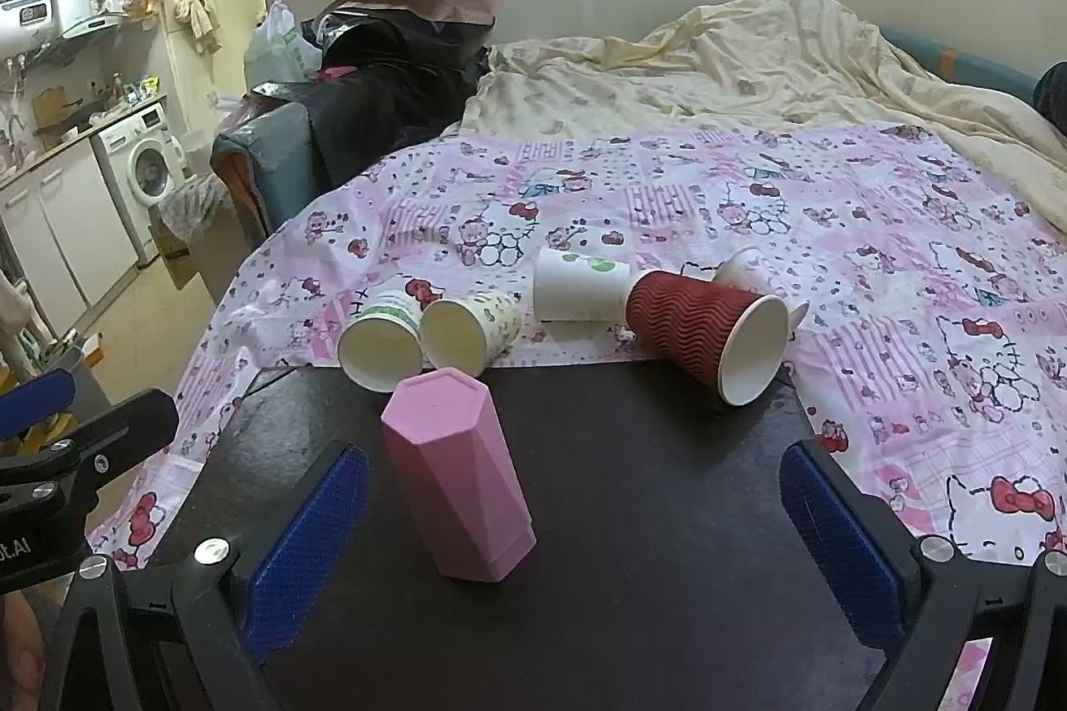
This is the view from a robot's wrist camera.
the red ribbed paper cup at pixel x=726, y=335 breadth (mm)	72
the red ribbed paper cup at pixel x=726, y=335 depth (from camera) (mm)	328
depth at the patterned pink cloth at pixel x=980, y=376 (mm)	323
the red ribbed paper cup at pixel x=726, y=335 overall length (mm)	131
